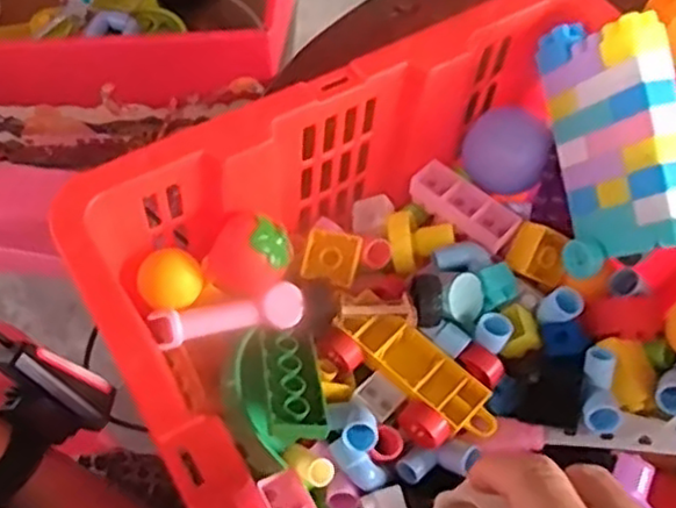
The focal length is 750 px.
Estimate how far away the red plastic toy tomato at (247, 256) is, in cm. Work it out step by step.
Edge pixels: (204, 257), (292, 257)
Actual size ≈ 4.9 cm
Size in pixels = 292 - 204 = 88 px
Depth = focal length × actual size / size in pixels = 750 × 4.9 / 88 = 41.8 cm
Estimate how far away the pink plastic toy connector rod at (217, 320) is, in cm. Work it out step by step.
Edge pixels: (153, 337), (305, 300)
Actual size ≈ 8.8 cm
Size in pixels = √((305 - 153)² + (337 - 300)²) = 156 px
Depth = focal length × actual size / size in pixels = 750 × 8.8 / 156 = 42.3 cm
